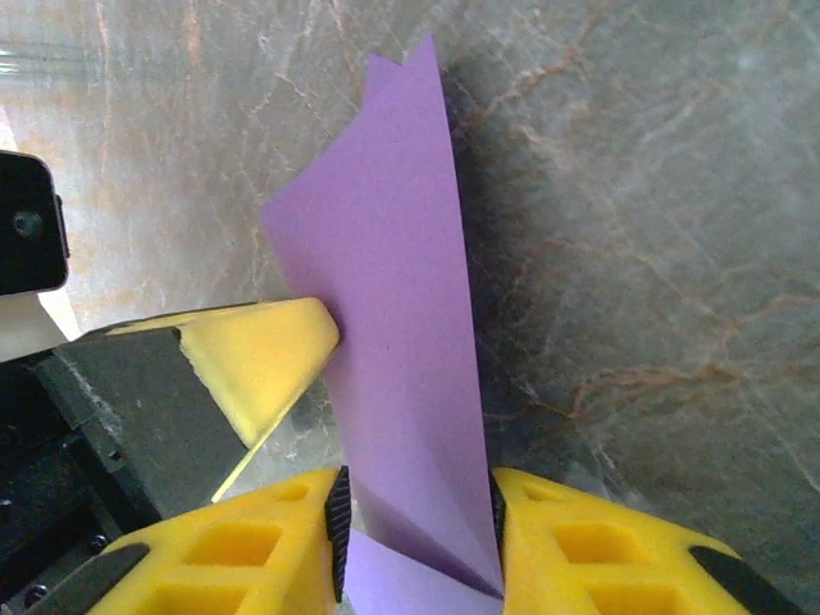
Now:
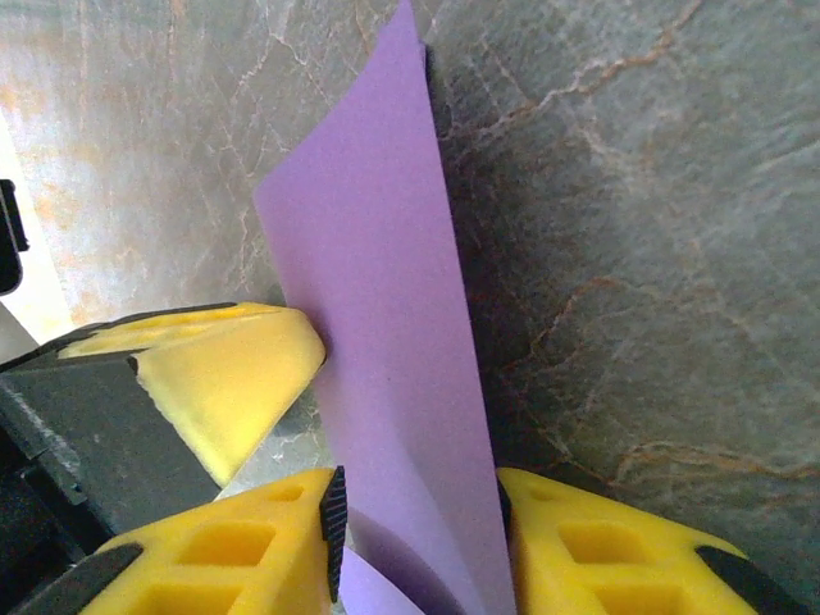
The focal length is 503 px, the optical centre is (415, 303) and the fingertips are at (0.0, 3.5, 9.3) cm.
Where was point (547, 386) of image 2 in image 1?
[515, 339]
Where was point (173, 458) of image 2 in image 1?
[207, 420]
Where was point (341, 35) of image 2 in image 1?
[333, 69]
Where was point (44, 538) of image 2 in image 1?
[78, 506]
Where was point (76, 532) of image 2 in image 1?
[108, 501]
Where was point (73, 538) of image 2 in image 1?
[105, 508]
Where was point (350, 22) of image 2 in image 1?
[339, 58]
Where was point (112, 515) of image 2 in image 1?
[146, 477]
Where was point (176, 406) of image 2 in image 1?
[212, 373]
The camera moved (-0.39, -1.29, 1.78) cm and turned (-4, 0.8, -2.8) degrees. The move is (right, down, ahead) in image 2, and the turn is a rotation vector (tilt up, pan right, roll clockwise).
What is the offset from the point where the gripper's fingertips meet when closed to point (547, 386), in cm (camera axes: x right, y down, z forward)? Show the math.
Match in image 1: (515, 339)
Lens distortion: small
With the camera's turn undone = (515, 339) rotated by (4, -0.8, 2.8) degrees = (506, 308)
Disparity in y = 308 - 386 = -78 px
Pixels from centre = 308 - 303 = 5 px
Depth = (focal length * move down - pixels from centre * move ahead) / disparity = (503 * (-1.29) - 5 * 1.78) / (-78) = (-648.87 - 8.9) / (-78) = -657.77 / (-78) = 8.4 cm
Right of the camera = (x - centre x) * depth / focal length = (547 - 415) * 8.4 / 503 = 2.2 cm
Down from the camera = (y - centre y) * depth / focal length = (386 - 303) * 8.4 / 503 = 1.4 cm
From the fingertips = (right, down, depth) - fingertips = (2.2, 1.4, 8.4) - (0.0, 3.5, 9.3) = (2.2, -2.1, -0.9) cm
Would closing now pinch that exact spot? no
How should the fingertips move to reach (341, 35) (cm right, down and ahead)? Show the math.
Match in image 1: (333, 69)
Lens distortion: small
With the camera's turn undone = (333, 69) rotated by (4, -0.8, 2.8) degrees = (336, 20)
Disparity in y = 20 - 35 = -15 px
Pixels from centre = 20 - 303 = -283 px
Depth = (focal length * move down - pixels from centre * move ahead) / disparity = (503 * (-1.29) - (-283) * 1.78) / (-15) = (-648.87 - (-503.74)) / (-15) = -145.13 / (-15) = 9.7 cm
Right of the camera = (x - centre x) * depth / focal length = (341 - 415) * 9.7 / 503 = -1.4 cm
Down from the camera = (y - centre y) * depth / focal length = (35 - 303) * 9.7 / 503 = -5.2 cm
From the fingertips = (right, down, depth) - fingertips = (-1.4, -5.2, 9.7) - (0.0, 3.5, 9.3) = (-1.4, -8.7, 0.4) cm
Would closing now pinch that exact spot? no
